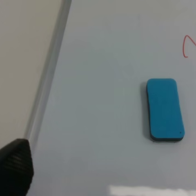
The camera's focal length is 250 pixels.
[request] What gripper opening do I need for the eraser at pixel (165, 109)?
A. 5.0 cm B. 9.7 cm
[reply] A. 5.0 cm
